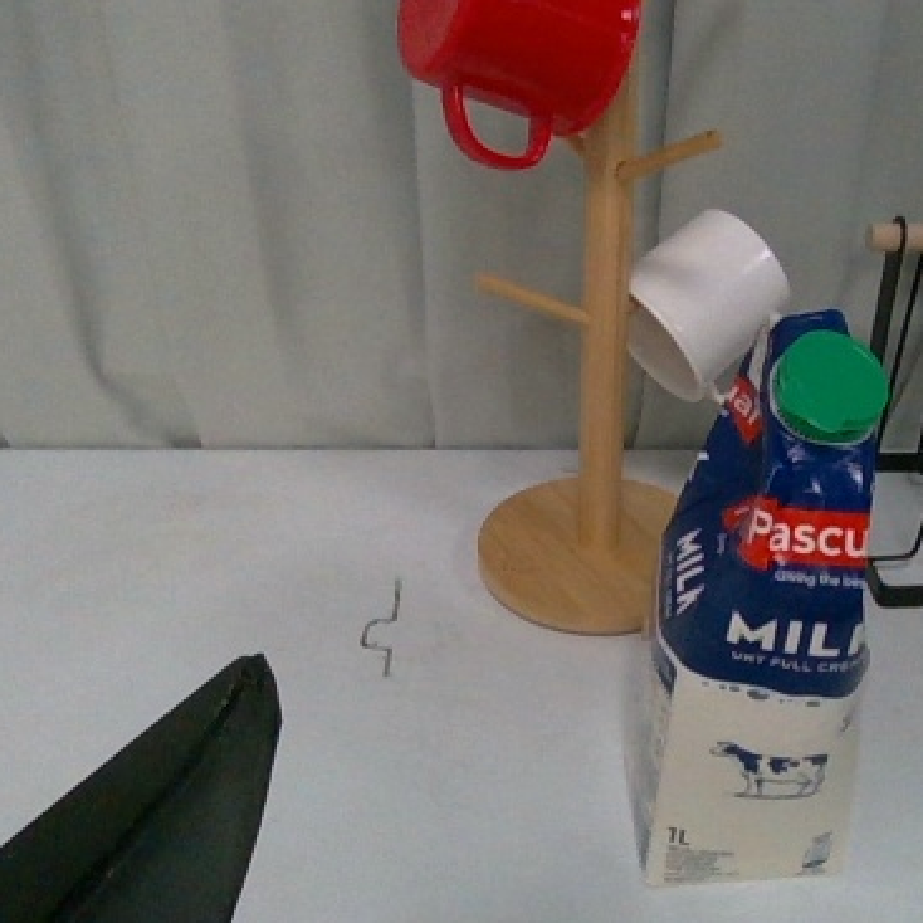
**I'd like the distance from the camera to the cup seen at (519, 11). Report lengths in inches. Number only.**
13.8

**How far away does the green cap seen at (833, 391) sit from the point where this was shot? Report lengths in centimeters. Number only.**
27.0

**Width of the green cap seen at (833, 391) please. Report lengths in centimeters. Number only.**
3.1

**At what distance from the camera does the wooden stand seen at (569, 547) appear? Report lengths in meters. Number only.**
0.526

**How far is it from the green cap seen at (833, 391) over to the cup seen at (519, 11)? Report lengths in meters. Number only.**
0.183

